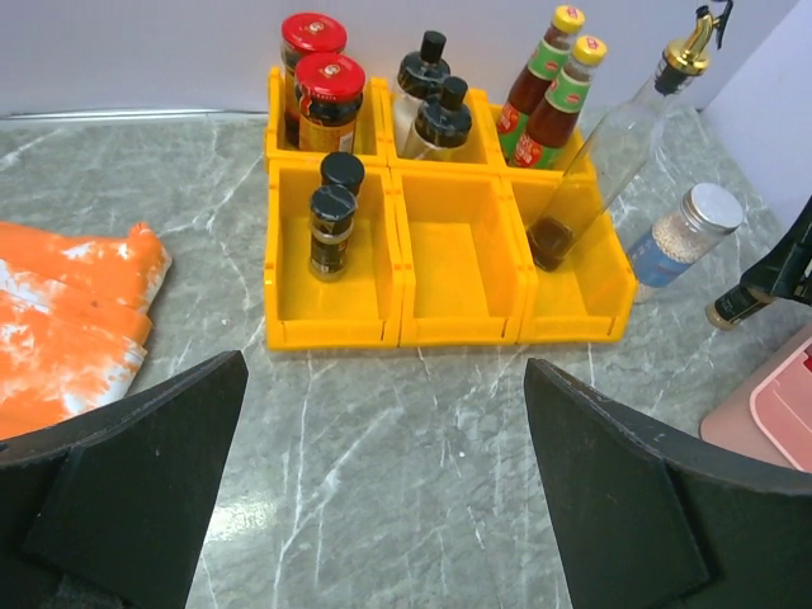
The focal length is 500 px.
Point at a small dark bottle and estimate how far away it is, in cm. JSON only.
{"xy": [334, 206], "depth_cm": 43.1}
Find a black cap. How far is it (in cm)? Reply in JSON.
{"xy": [343, 168], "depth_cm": 45.5}
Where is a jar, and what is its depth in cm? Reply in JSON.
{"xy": [331, 81], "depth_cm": 46.0}
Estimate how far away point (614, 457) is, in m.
0.09
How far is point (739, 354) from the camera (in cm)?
58.6
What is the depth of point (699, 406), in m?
0.54
